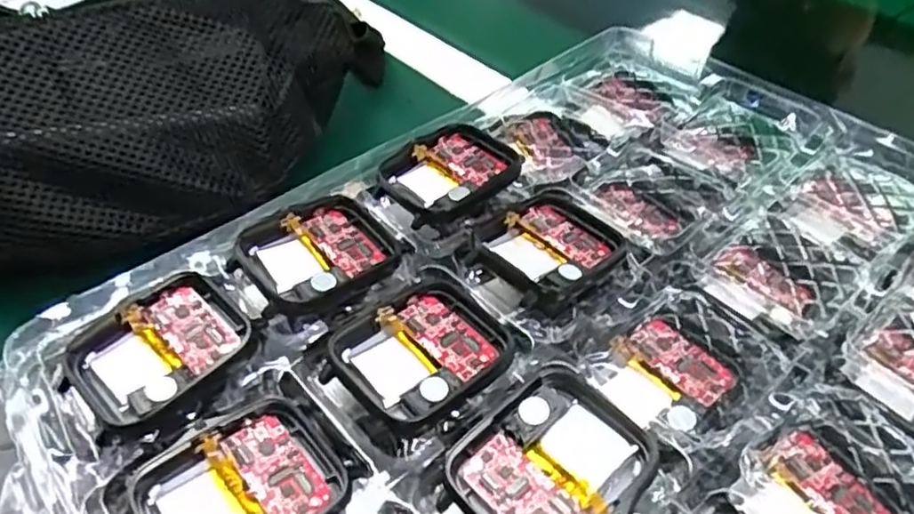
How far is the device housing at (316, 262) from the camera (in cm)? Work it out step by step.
Opposite edges: (228, 268), (403, 247)
Actual size ≈ 5.5 cm
Size in pixels = √((403 − 228)² + (268 − 247)²) = 176 px
Focal length ≈ 670 px
Depth = focal length × actual size ÷ size in pixels = 670 × 5.5 ÷ 176 = 20.9 cm
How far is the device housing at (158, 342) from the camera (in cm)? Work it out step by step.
Opposite edges: (86, 404), (229, 300)
Actual size ≈ 4.8 cm
Size in pixels = √((229 − 86)² + (404 − 300)²) = 177 px
Depth = focal length × actual size ÷ size in pixels = 670 × 4.8 ÷ 177 = 18.2 cm
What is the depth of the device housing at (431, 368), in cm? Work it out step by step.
Opposite edges: (354, 397), (481, 307)
Actual size ≈ 4.3 cm
Size in pixels = √((481 − 354)² + (397 − 307)²) = 156 px
Depth = focal length × actual size ÷ size in pixels = 670 × 4.3 ÷ 156 = 18.5 cm
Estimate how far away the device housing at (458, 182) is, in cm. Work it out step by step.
Opposite edges: (412, 227), (516, 151)
Actual size ≈ 4.6 cm
Size in pixels = √((516 − 412)² + (227 − 151)²) = 129 px
Depth = focal length × actual size ÷ size in pixels = 670 × 4.6 ÷ 129 = 23.9 cm
